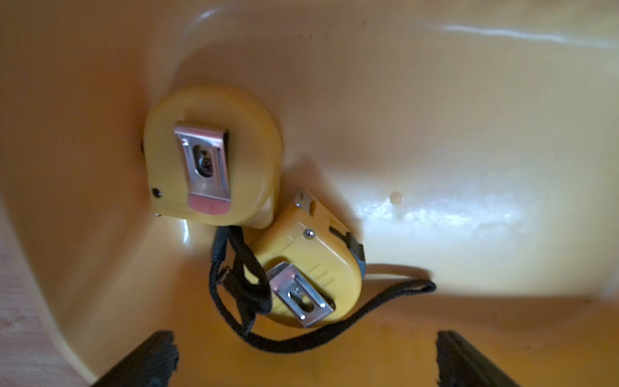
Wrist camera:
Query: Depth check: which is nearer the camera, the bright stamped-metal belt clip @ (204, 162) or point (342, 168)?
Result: the bright stamped-metal belt clip @ (204, 162)
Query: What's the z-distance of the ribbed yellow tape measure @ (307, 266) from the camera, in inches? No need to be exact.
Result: 5 inches
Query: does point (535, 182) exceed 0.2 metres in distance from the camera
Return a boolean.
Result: false
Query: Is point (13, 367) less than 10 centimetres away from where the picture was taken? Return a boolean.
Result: false
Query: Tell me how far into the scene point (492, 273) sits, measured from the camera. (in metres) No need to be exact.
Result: 0.14 metres
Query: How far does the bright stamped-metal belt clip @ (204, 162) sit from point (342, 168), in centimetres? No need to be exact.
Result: 6 centimetres
